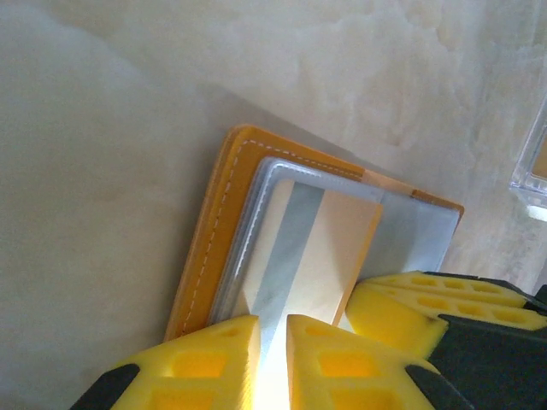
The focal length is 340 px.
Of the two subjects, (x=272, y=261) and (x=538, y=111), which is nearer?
(x=272, y=261)

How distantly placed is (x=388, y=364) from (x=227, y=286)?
0.04m

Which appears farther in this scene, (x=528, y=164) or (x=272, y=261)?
(x=528, y=164)

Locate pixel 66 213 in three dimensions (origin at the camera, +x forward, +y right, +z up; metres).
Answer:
(0.062, -0.038, -0.001)

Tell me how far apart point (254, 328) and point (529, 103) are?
0.852 feet

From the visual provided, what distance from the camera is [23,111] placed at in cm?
5.4

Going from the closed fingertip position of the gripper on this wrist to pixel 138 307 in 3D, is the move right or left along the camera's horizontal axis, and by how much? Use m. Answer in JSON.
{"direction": "left", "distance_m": 0.031}

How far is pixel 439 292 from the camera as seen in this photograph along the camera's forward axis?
13.1cm

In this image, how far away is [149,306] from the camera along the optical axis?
80mm

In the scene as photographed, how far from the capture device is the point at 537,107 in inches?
9.73

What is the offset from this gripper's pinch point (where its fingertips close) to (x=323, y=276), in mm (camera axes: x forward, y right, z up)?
(15, 17, 12)

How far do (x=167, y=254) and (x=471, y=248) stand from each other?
242mm

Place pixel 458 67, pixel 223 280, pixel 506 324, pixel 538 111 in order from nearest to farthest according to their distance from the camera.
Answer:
pixel 223 280 < pixel 506 324 < pixel 458 67 < pixel 538 111

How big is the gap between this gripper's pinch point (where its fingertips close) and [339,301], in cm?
3.9

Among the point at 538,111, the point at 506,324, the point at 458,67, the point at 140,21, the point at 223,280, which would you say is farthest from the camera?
the point at 538,111

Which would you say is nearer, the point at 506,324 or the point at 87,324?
the point at 87,324

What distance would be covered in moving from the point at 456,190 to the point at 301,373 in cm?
16.9

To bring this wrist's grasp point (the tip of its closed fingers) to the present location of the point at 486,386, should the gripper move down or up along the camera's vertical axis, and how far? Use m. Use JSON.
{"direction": "down", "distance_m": 0.020}

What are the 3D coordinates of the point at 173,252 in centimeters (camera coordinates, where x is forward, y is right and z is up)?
(8.0, -2.3, -1.1)

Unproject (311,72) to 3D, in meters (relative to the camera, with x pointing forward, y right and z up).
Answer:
(0.092, 0.012, 0.037)

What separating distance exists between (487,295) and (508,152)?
0.16 metres

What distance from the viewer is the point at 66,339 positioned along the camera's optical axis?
6.9 centimetres

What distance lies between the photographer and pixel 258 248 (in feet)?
0.28

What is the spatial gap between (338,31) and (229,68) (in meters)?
0.04

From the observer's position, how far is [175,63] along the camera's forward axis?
67 millimetres

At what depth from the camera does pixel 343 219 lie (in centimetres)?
10.6

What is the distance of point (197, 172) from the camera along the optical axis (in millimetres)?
78
